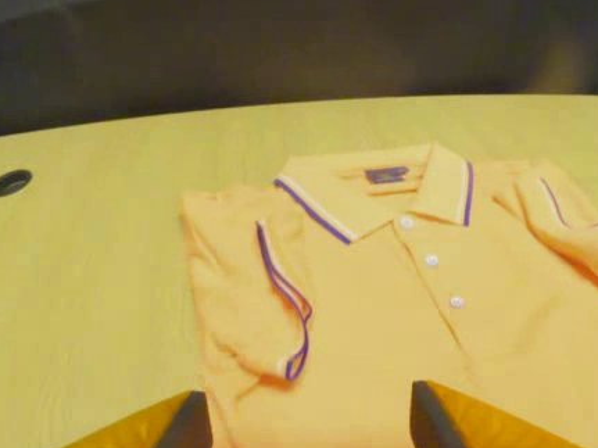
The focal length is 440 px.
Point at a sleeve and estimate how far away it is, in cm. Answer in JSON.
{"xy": [246, 268], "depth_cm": 29.4}
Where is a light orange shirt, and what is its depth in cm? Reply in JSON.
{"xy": [407, 265], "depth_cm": 30.6}
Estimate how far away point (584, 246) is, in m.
0.281
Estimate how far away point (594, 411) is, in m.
0.191
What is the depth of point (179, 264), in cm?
31.7
